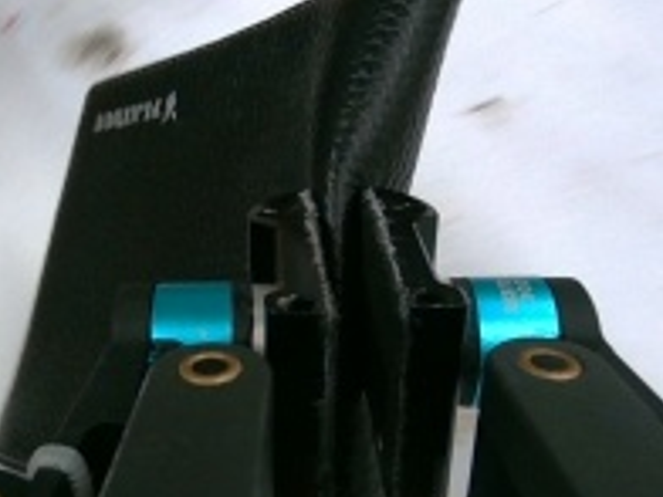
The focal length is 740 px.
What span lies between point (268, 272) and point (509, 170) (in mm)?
138

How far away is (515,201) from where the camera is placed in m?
0.222

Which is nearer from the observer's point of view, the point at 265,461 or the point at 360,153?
the point at 265,461

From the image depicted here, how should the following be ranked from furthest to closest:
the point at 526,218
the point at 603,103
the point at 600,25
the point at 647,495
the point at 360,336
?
the point at 600,25 → the point at 603,103 → the point at 526,218 → the point at 360,336 → the point at 647,495

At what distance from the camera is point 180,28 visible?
29.8 centimetres

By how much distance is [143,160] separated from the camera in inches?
6.32

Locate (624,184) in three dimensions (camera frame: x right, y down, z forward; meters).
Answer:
(0.084, -0.018, 0.222)

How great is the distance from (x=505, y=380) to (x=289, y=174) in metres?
0.060

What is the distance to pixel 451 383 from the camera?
8.8cm

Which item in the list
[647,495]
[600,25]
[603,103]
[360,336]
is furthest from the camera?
[600,25]

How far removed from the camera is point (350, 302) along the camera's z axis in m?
0.104

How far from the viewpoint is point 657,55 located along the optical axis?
256 mm

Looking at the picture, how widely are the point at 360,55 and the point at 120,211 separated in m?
0.069

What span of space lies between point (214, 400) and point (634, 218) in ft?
0.573

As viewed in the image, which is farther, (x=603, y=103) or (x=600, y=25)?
(x=600, y=25)

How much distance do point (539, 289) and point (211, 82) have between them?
0.285 ft

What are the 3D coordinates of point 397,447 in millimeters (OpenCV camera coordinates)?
(8, 25, 90)

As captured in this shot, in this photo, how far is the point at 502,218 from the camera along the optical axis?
0.716ft

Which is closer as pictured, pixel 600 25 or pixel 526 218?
pixel 526 218

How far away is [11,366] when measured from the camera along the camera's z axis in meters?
0.201

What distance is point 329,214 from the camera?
0.113 metres

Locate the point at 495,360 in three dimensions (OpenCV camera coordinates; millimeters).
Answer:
(17, 12, 77)

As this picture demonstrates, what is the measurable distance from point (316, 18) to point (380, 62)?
2.0 cm
